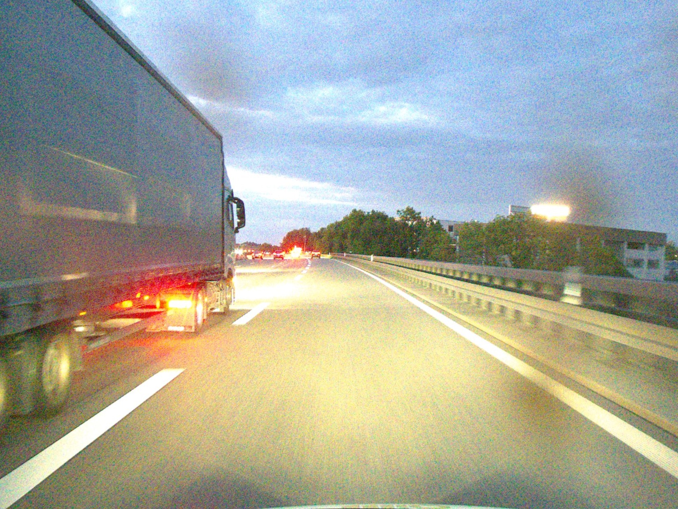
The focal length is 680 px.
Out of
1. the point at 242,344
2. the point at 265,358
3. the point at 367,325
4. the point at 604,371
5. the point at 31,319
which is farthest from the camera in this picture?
the point at 367,325

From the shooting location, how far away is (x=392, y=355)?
9.93 meters

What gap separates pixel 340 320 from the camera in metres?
14.8

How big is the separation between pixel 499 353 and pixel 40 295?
643cm

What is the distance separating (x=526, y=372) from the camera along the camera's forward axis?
8.48 m

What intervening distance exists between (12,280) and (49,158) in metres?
1.27

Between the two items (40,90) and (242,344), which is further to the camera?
(242,344)

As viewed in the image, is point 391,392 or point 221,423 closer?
point 221,423

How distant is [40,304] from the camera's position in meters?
5.96

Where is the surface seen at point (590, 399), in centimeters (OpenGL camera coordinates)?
(255, -140, -687)

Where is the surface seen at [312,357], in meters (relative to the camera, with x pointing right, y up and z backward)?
(-0.37, -1.40, -9.80)

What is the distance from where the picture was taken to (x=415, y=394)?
7.22 meters

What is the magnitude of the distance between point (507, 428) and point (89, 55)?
17.5 ft

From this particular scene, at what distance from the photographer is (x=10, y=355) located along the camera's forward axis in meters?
5.56

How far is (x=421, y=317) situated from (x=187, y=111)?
6.98 m

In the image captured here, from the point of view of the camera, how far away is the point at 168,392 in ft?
24.0

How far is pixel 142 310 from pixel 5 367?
5891 mm

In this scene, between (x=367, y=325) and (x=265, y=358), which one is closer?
(x=265, y=358)

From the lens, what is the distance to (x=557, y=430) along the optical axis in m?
5.78

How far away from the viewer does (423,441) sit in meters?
5.44

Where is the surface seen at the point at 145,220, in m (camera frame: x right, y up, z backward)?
(-2.57, 0.43, -9.20)

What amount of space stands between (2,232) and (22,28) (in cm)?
162

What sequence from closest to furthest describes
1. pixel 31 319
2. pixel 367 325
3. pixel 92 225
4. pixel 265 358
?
1. pixel 31 319
2. pixel 92 225
3. pixel 265 358
4. pixel 367 325
